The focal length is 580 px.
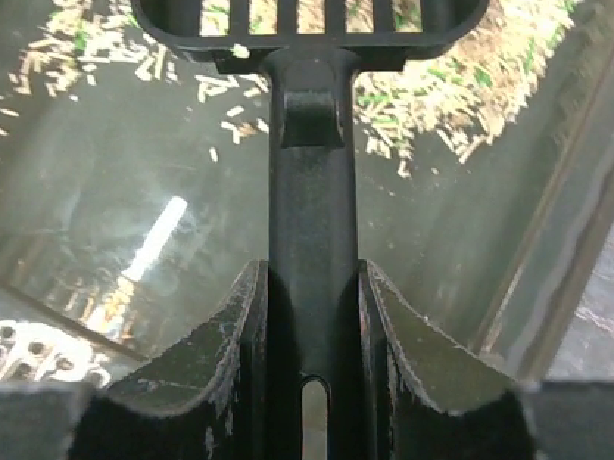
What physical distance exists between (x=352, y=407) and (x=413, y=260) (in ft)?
0.421

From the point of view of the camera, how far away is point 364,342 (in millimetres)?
122

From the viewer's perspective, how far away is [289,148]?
143 mm

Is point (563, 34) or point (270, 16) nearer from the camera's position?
point (270, 16)

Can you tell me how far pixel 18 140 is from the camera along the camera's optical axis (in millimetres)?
251

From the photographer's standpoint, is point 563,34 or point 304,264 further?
point 563,34

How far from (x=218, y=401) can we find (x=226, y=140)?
0.623 ft

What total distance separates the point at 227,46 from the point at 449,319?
0.145m

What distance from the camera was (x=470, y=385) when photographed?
0.076m

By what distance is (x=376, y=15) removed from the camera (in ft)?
0.597

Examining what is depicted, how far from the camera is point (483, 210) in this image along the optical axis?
24.6 cm

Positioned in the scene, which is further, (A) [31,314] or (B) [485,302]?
(B) [485,302]

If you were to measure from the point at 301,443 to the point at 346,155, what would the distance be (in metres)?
0.068

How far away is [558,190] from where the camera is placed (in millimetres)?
161

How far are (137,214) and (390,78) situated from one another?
12.4 cm

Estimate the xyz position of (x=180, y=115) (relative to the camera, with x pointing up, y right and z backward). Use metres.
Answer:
(0.050, -0.055, -0.251)

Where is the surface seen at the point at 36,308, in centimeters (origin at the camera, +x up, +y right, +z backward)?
(-2.4, -8.4, -18.1)

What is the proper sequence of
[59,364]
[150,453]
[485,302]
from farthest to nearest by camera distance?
[485,302]
[59,364]
[150,453]

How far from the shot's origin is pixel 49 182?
0.249 metres

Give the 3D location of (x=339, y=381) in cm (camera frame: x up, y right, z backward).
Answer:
(-3.3, 0.7, -12.6)

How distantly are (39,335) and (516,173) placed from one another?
194 mm

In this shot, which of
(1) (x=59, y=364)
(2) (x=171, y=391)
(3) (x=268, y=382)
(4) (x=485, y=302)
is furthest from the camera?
(4) (x=485, y=302)

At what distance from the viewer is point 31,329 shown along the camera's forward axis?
17.9 centimetres
